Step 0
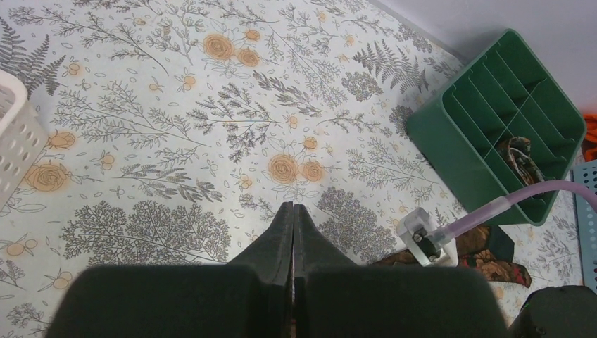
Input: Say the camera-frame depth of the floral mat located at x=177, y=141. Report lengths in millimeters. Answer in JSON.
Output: {"estimate_mm": 340}
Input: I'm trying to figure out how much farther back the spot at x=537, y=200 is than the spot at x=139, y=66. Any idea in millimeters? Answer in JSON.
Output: {"estimate_mm": 99}
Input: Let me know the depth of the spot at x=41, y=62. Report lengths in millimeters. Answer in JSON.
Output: {"estimate_mm": 309}
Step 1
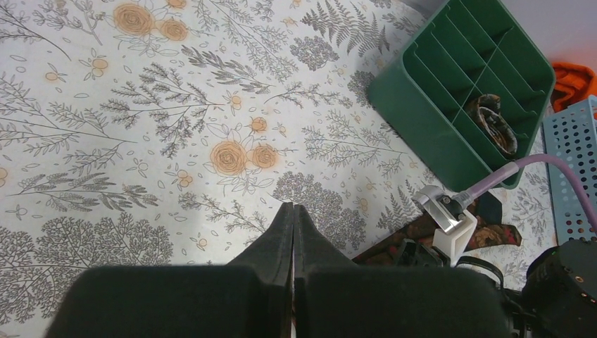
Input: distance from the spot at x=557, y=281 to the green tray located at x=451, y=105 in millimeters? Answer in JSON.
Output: {"estimate_mm": 266}
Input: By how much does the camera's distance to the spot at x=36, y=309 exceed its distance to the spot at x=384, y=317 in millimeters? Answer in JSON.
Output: {"estimate_mm": 206}
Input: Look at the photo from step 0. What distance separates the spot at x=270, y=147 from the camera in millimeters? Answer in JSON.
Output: {"estimate_mm": 382}
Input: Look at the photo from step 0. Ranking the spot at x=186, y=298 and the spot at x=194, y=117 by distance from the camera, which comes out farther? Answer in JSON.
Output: {"estimate": "spot at x=194, y=117"}
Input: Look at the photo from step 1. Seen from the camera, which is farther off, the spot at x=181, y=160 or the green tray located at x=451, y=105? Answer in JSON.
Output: {"estimate": "green tray located at x=451, y=105"}
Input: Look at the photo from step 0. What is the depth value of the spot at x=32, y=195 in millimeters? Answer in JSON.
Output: {"estimate_mm": 275}
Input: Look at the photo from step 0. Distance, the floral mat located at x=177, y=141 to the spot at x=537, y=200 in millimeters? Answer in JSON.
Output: {"estimate_mm": 510}
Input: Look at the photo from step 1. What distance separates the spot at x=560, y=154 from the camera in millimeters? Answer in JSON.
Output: {"estimate_mm": 578}
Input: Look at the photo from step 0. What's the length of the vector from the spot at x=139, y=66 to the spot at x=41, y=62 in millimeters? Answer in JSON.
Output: {"estimate_mm": 90}
